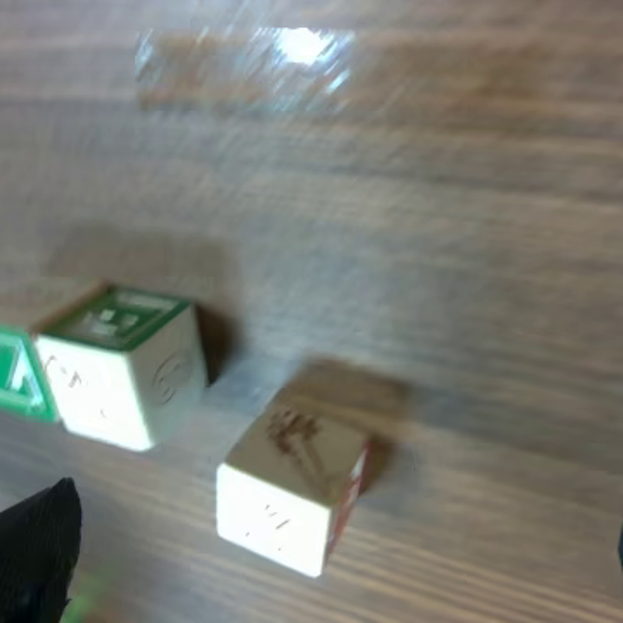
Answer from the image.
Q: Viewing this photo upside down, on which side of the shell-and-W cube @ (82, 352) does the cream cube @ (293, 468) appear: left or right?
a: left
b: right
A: a: left
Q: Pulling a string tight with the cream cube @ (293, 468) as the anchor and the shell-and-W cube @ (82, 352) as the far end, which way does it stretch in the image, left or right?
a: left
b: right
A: a: left
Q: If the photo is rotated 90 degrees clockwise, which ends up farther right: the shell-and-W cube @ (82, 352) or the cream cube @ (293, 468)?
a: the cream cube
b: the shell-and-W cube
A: b: the shell-and-W cube
